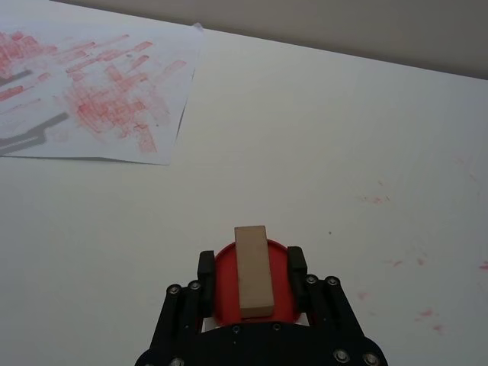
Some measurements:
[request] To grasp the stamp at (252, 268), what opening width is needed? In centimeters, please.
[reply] The stamp at (252, 268): about 1.6 cm.
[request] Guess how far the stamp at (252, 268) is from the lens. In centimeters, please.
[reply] 15.5 cm, roughly.
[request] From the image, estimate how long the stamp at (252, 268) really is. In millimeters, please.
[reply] Around 46 mm long.
